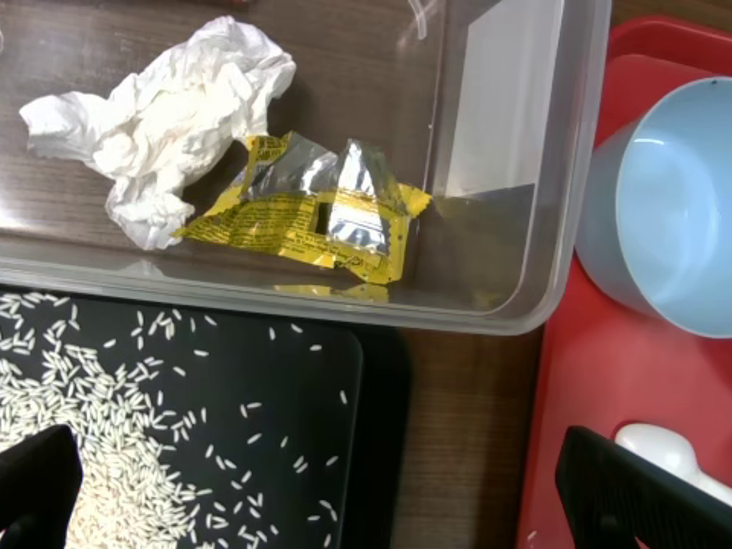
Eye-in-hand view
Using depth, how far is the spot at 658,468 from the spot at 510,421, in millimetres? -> 198mm
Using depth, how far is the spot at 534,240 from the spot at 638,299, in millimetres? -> 116mm
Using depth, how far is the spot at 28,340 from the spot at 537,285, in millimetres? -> 203mm
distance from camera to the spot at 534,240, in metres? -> 0.168m
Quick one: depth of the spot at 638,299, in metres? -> 0.252m
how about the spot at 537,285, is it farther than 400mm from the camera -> No
